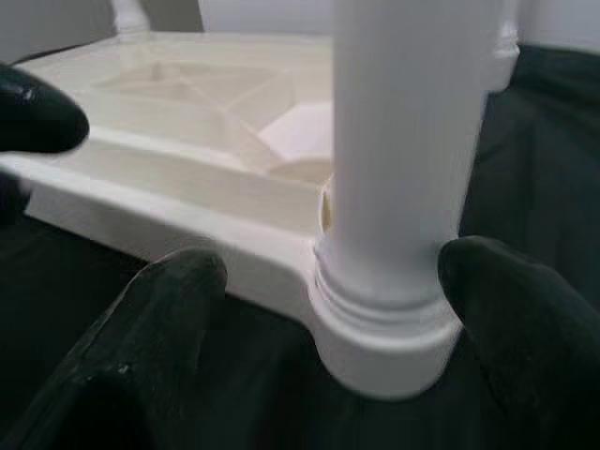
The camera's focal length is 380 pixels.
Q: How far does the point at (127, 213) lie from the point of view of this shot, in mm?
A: 172 mm
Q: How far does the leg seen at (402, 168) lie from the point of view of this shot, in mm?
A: 89 mm
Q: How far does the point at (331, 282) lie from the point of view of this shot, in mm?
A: 114 mm
